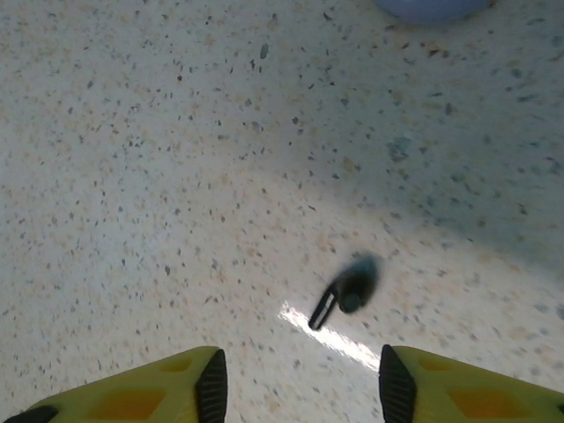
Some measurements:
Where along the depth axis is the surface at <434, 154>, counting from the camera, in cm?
approx. 12.9 cm
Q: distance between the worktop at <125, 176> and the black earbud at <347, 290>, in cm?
approx. 11.9 cm
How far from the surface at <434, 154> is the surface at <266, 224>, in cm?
approx. 6.8 cm
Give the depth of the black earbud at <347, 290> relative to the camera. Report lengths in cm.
approx. 13.4 cm
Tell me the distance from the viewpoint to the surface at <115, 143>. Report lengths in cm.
approx. 19.0 cm
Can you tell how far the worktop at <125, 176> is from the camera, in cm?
approx. 18.9 cm
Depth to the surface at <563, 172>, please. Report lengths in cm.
approx. 11.3 cm
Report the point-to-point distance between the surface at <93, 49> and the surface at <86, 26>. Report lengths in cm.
approx. 1.2 cm
